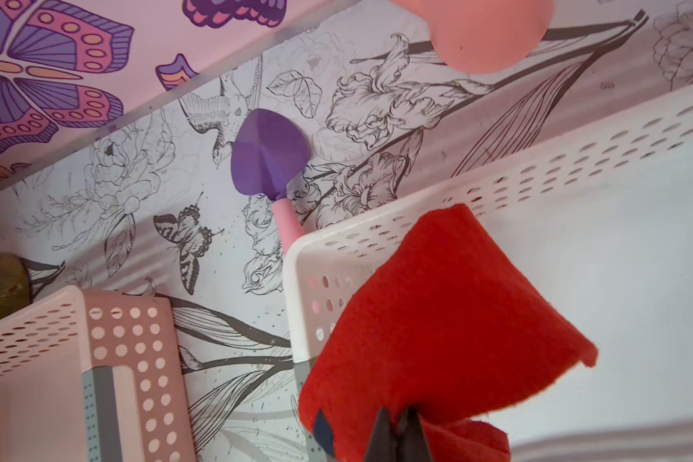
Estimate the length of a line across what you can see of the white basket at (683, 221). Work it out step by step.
Real size ~ 16.7 cm
Opposite edges: (571, 132), (631, 426)
Apparent size = sqrt((631 - 571)**2 + (426 - 132)**2) = 300 px
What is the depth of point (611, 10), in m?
0.243
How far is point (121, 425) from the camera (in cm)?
24.3
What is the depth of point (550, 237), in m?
0.227
